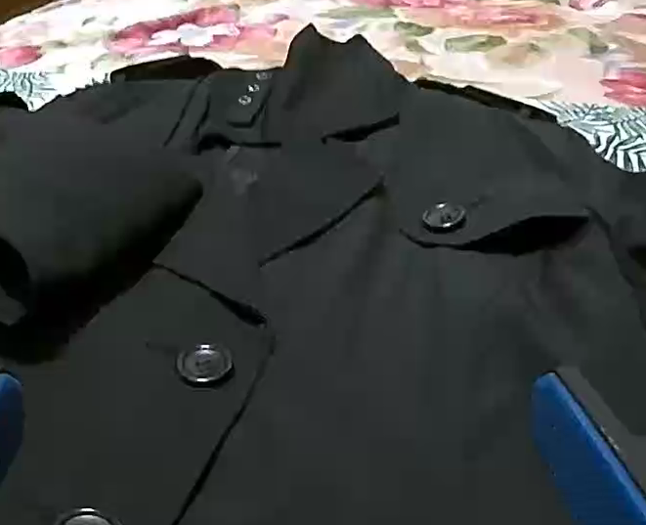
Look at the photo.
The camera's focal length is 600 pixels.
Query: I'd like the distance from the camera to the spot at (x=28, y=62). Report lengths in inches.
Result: 22.7 in.
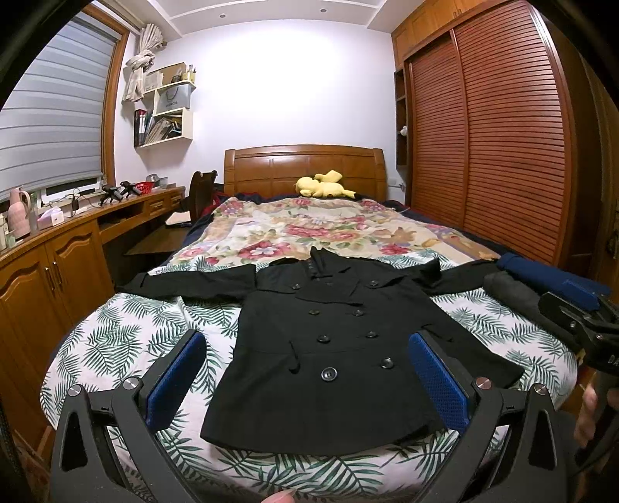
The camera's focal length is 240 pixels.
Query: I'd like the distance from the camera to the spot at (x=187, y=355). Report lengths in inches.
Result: 3.4 in.
